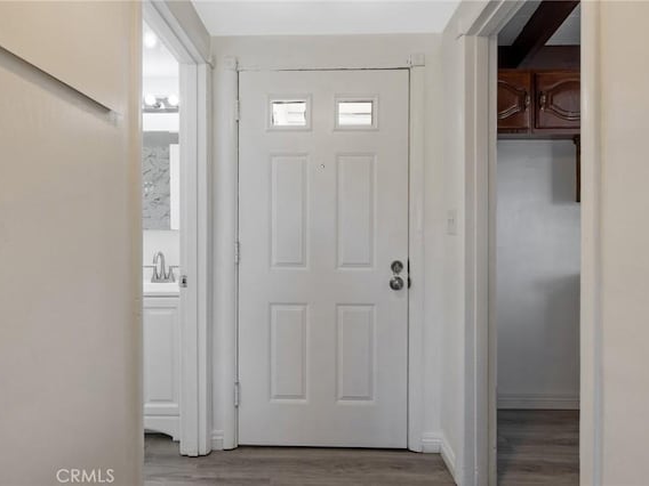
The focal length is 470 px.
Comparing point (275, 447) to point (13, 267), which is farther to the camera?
point (275, 447)

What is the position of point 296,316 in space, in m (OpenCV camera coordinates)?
(-0.16, 0.42, 2.63)

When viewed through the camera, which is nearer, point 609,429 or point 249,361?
point 609,429

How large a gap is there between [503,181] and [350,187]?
1259mm

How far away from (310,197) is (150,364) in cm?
131

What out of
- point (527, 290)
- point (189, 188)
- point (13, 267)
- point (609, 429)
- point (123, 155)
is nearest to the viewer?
point (13, 267)

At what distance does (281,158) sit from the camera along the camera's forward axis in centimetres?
261

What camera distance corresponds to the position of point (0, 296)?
0.92 meters

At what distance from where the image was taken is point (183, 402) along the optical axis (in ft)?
8.19

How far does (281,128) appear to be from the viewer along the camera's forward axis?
260cm

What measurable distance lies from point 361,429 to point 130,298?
5.36ft

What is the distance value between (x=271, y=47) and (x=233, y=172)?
732 millimetres

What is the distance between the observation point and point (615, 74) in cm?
110

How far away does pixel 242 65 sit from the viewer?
8.53 feet

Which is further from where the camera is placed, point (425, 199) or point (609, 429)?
point (425, 199)

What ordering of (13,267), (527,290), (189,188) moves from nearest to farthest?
1. (13,267)
2. (189,188)
3. (527,290)

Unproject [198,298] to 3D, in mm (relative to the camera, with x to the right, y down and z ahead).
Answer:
(-675, 296, 2483)

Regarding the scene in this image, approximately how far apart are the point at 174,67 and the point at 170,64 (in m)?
0.05

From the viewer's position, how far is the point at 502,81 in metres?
2.81

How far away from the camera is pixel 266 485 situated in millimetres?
2237

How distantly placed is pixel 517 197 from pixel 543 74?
810mm

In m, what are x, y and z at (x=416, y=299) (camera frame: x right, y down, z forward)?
(0.51, 0.31, 2.61)

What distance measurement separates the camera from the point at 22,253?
98 cm
